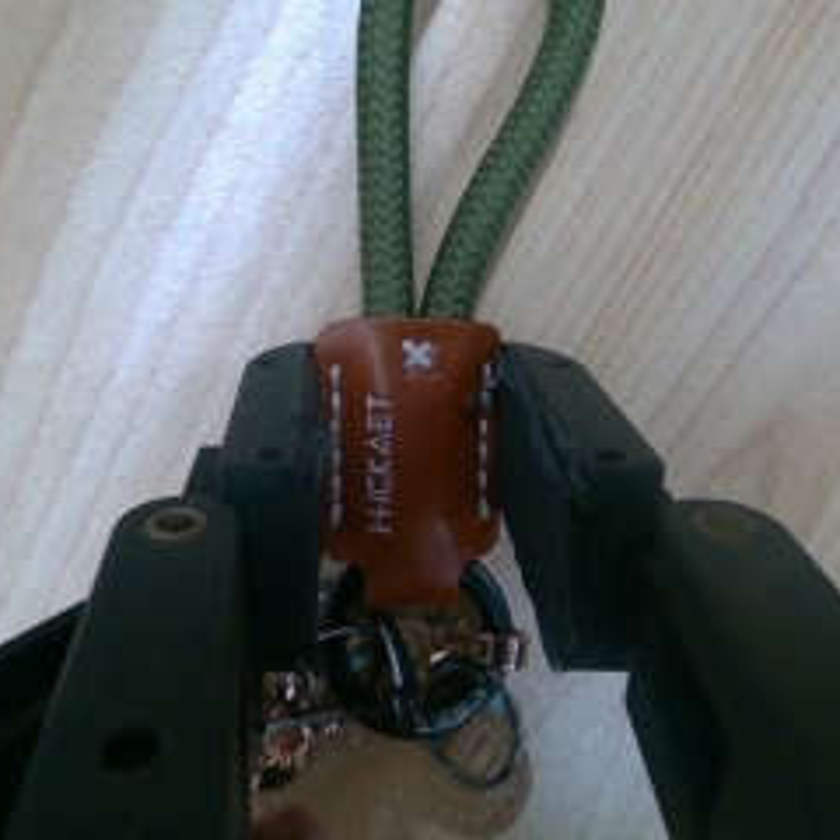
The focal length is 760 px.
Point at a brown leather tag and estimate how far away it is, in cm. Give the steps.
Location: (404, 369)
Edge pixels: (407, 320), (407, 607)
Apparent size = 607 - 320 = 287 px
Physical size ~ 3.4 cm
Distance from the camera = focal length * physical size / apparent size = 760 * 3.4 / 287 = 9.0 cm
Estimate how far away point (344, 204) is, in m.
0.112
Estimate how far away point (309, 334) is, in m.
0.114
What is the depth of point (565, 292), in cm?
11.3
